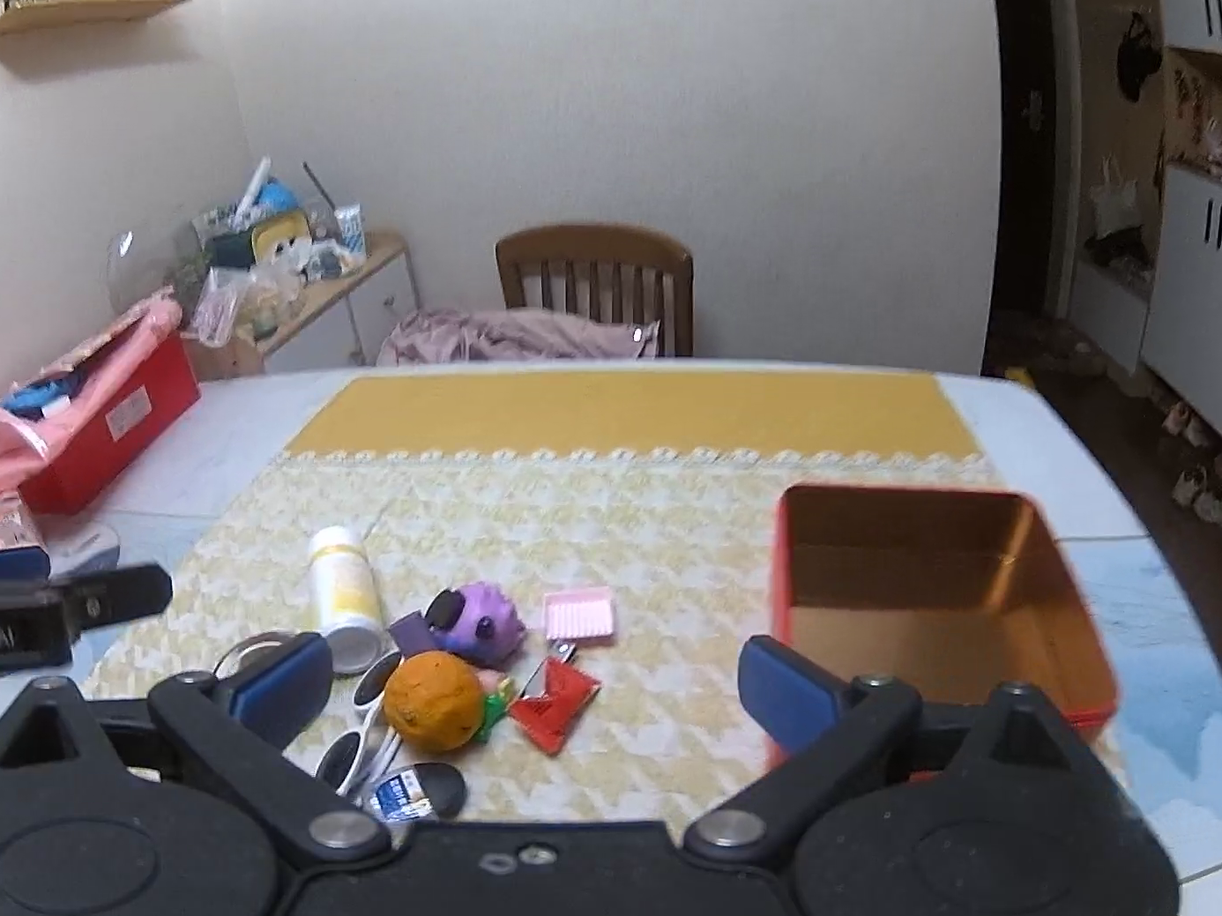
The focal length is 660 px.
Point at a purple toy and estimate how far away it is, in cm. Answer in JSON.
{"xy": [473, 623], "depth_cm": 36.2}
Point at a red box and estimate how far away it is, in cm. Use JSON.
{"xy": [159, 389], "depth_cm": 75.5}
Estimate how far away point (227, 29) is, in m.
1.102
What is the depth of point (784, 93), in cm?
103.1
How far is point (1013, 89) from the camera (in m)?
1.909
